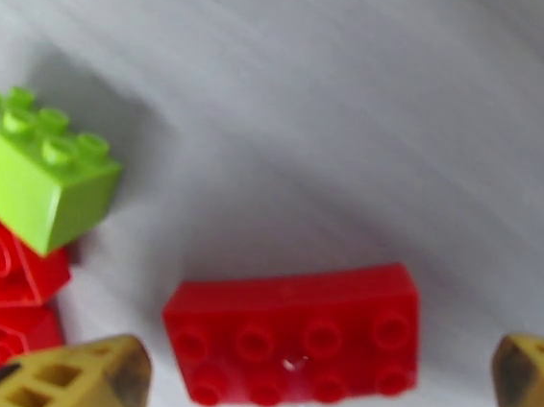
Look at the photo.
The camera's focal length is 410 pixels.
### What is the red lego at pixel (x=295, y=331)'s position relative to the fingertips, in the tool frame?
Left: 1.0 centimetres, up: 0.9 centimetres, forward: 0.4 centimetres

